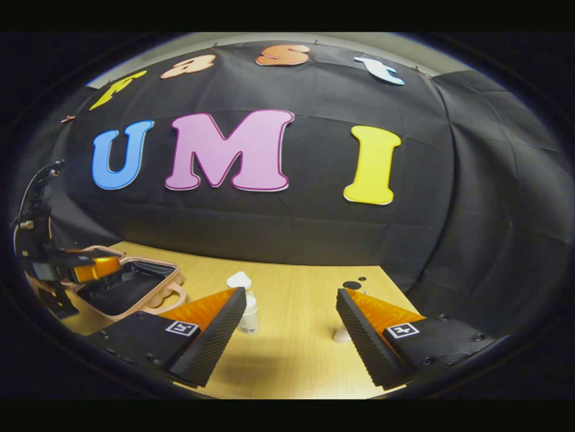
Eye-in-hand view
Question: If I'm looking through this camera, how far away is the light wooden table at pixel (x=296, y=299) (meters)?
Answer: About 0.40m.

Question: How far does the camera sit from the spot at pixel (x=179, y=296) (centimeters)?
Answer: About 35cm.

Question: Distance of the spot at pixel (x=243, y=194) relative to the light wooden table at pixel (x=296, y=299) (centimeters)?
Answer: About 35cm.

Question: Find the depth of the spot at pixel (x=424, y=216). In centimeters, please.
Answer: About 52cm.

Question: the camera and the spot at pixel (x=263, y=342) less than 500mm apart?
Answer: Yes.

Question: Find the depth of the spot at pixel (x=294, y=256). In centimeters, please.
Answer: About 59cm.

